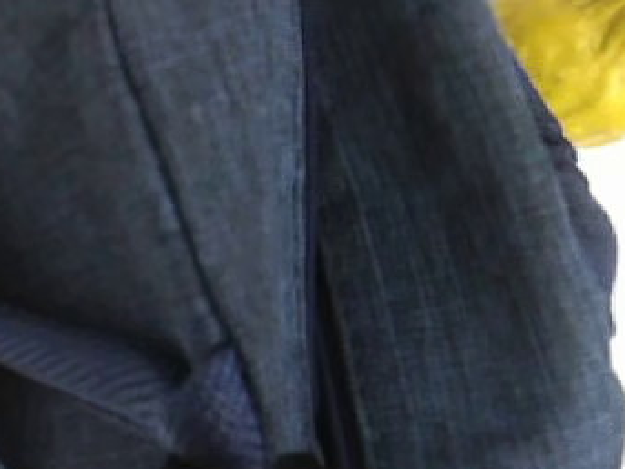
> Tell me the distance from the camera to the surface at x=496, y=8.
36 cm
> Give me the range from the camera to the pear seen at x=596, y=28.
33 cm
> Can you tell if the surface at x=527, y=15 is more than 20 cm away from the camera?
yes
